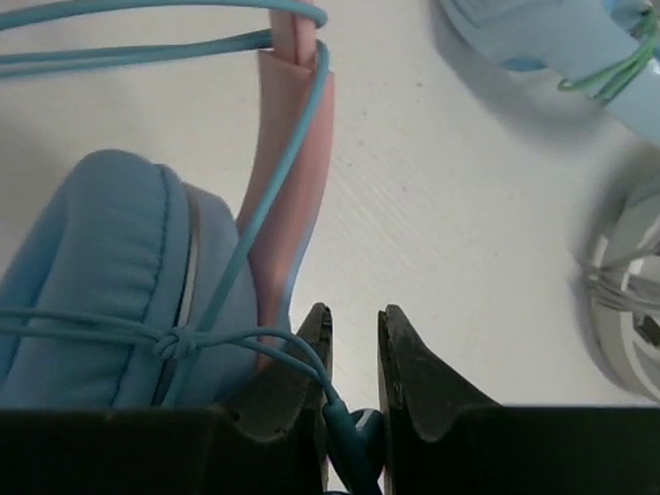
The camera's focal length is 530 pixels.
Question: The point at <551, 384> and the point at <23, 31>: distance (centimetres)? Number only.
Answer: 41.6

Question: What's the camera depth reading for the point at <478, 135> (centimetres)? Number only.
Answer: 38.0

Question: Of the two, the point at <260, 288> and the point at <555, 387>, which is closest to the camera?
Answer: point at <260, 288>

Question: Where along the depth axis is the point at <657, 167>, counting from the camera (centimetres)? Number only.
Answer: 43.8

Question: quick q: the point at <551, 384> farther from cam than the point at <23, 31>? (Y/N)
Answer: Y

Question: distance the point at <260, 288> and the point at <657, 187>
In centimetres, please. Number only.
Answer: 39.1

Question: distance camera the point at <657, 187>
In centimetres, please. Number only.
Answer: 39.0

Question: Can you estimate how far the point at <657, 167> is from the point at <555, 387> (centimetres)? Number only.
Answer: 21.1

